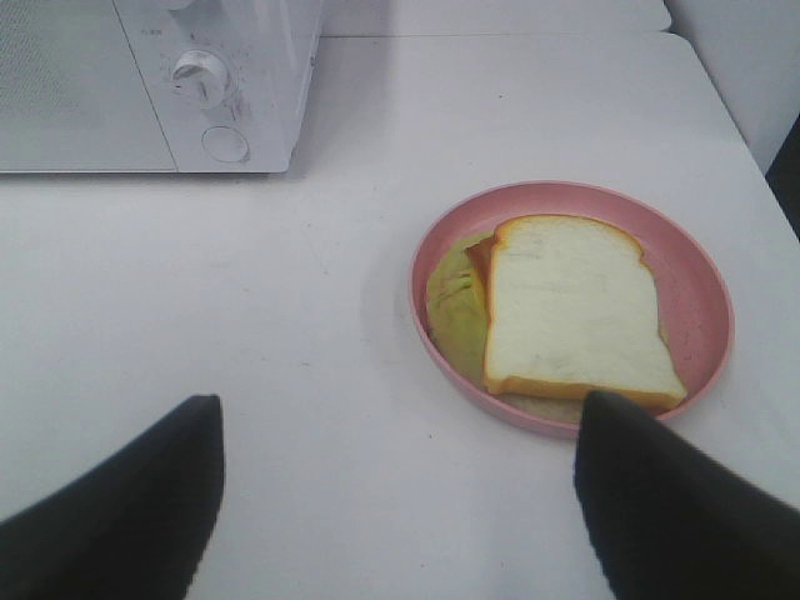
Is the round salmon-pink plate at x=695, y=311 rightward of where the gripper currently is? Yes
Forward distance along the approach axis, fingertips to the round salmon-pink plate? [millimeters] 283
